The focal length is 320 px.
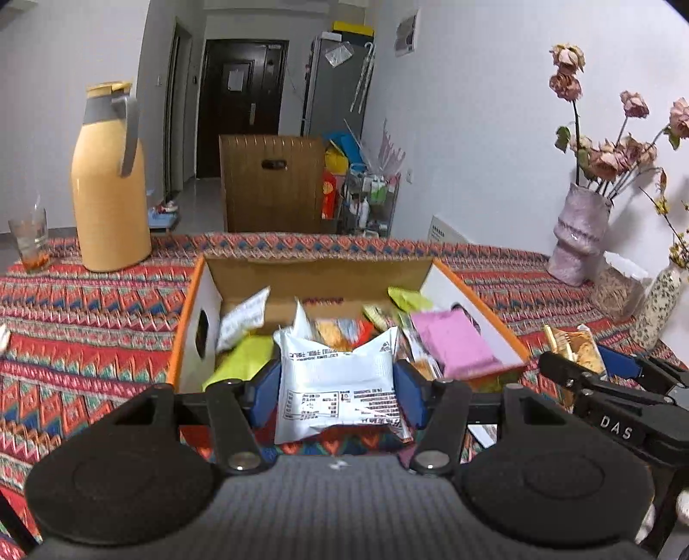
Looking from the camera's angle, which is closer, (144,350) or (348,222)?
(144,350)

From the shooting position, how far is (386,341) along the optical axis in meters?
0.166

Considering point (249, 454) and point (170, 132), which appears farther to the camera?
point (170, 132)

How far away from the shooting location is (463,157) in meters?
1.324

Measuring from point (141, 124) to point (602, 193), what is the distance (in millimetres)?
2980

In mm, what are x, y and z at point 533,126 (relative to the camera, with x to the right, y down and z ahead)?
(680, -566, 876)

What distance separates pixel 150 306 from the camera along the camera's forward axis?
1.248 feet

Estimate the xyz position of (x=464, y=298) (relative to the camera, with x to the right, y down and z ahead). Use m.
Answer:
(0.159, 0.013, 0.387)

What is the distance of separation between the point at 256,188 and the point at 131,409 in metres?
1.085

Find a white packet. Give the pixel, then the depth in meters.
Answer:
[338,384], 0.144 meters

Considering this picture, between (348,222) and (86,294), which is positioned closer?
(86,294)

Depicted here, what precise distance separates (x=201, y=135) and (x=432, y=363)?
4760 millimetres

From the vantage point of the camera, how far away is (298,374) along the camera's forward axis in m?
0.147

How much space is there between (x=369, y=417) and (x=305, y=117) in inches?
119.23

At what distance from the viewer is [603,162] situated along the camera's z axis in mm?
407

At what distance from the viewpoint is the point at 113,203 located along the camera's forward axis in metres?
0.399

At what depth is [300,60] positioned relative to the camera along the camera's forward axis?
3693 millimetres

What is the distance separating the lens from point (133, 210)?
1.438 feet
